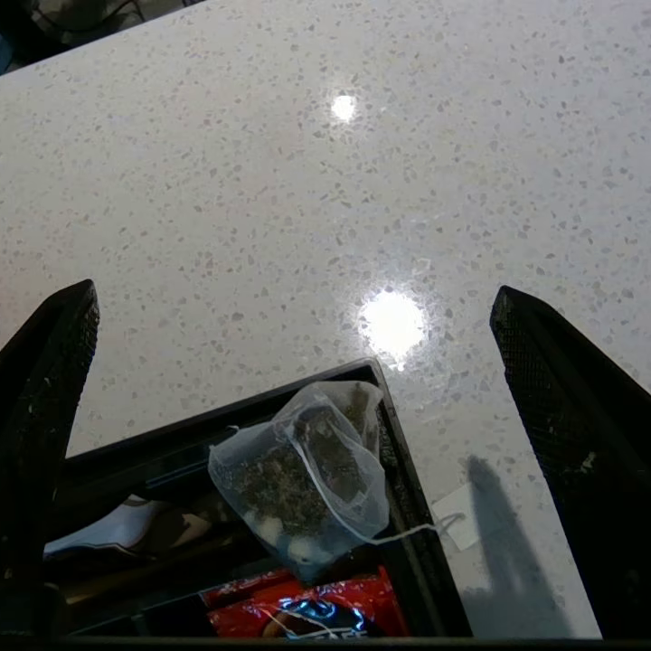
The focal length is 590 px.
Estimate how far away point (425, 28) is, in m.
0.265
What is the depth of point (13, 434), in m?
0.081
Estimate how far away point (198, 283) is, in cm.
28.2
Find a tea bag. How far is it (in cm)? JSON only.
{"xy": [297, 471], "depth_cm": 14.9}
